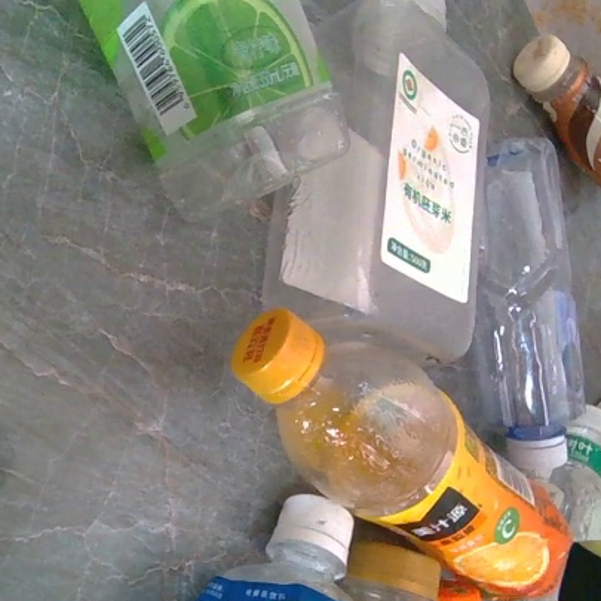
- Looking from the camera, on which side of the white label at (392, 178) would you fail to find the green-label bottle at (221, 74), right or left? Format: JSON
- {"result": "right"}
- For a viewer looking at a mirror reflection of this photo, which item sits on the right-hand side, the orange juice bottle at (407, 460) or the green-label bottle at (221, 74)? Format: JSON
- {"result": "the green-label bottle"}
